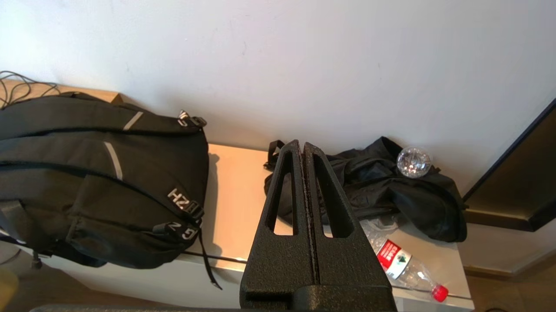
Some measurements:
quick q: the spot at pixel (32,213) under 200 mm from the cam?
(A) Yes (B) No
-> (B)
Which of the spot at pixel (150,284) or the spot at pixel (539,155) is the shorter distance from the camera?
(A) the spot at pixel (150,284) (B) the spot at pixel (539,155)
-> (B)
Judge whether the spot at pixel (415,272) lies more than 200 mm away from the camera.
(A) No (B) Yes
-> (B)
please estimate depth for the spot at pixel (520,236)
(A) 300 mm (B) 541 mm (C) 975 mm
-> (C)
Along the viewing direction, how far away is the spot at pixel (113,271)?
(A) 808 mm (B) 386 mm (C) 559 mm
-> (A)
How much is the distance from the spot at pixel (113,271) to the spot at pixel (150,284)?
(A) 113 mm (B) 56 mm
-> (A)
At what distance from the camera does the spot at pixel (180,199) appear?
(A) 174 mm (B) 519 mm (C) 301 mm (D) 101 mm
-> (B)
